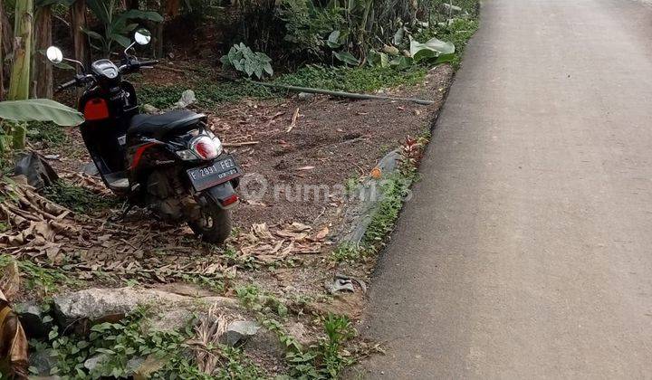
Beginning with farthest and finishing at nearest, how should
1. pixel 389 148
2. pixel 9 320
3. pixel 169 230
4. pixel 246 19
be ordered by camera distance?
pixel 246 19 > pixel 389 148 > pixel 169 230 > pixel 9 320

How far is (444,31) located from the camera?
11.1m

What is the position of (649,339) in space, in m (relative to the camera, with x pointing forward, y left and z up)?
(3.33, -1.70, -0.79)

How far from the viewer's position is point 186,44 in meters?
10.7

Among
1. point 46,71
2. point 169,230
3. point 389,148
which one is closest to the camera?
point 169,230

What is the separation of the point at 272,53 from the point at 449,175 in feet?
16.5

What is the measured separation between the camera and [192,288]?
150 inches

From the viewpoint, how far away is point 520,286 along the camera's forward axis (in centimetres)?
386

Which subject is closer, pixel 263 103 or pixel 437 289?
pixel 437 289

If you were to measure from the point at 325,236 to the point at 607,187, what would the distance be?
2.36 metres

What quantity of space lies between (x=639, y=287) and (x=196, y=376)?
2624mm

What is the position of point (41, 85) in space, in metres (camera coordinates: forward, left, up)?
(7.84, 3.51, 1.29)

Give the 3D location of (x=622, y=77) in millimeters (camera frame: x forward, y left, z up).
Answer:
(8141, -3801, 1445)

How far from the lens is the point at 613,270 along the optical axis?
156 inches

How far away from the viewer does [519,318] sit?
3.56m

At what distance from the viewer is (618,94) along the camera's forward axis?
7449mm

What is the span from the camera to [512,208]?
4.86 metres

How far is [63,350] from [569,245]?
3.19 meters

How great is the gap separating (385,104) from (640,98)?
115 inches

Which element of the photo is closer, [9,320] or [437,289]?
[9,320]

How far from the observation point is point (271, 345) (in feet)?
10.7

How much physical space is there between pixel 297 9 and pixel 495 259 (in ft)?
21.1

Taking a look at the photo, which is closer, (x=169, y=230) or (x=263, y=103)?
(x=169, y=230)
